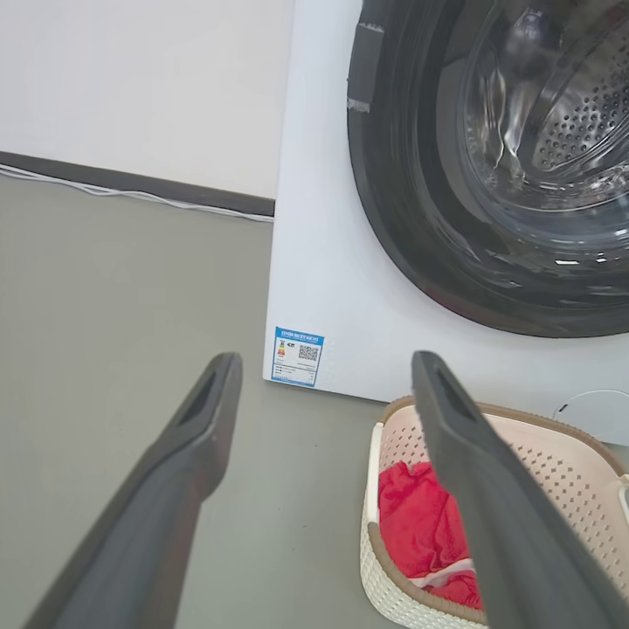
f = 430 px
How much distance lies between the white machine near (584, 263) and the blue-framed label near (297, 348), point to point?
approx. 40 cm
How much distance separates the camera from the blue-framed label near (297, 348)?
approx. 66 cm
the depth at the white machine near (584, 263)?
approx. 49 cm
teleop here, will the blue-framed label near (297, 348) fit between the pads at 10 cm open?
yes
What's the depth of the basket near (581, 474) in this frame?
approx. 54 cm
